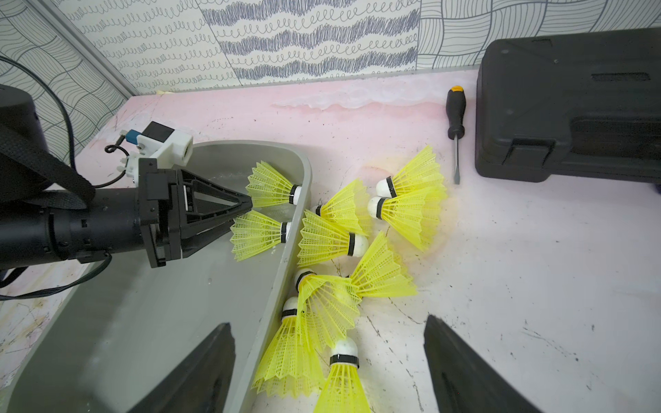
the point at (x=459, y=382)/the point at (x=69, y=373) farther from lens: the point at (x=69, y=373)
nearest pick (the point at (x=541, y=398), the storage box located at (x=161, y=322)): the point at (x=541, y=398)
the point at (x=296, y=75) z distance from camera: 52.1 centimetres
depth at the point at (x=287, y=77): 53.1 centimetres
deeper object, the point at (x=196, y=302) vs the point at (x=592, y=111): the point at (x=196, y=302)
